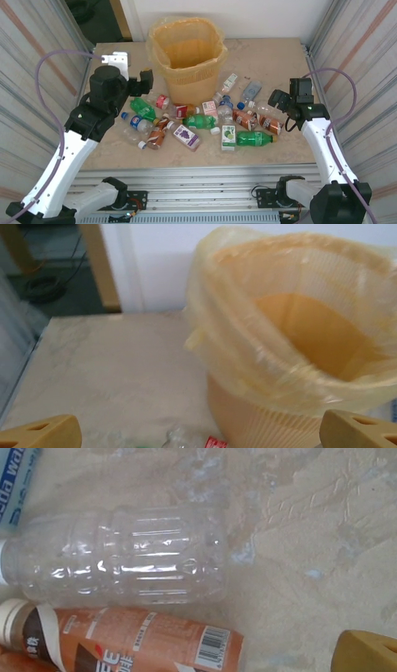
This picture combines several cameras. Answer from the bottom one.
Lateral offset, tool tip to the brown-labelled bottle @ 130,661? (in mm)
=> Approximately 10 millimeters left.
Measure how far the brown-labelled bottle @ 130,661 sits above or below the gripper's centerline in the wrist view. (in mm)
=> Looks like 88 millimeters down.
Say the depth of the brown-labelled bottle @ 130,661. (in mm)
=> Roughly 199 millimeters.
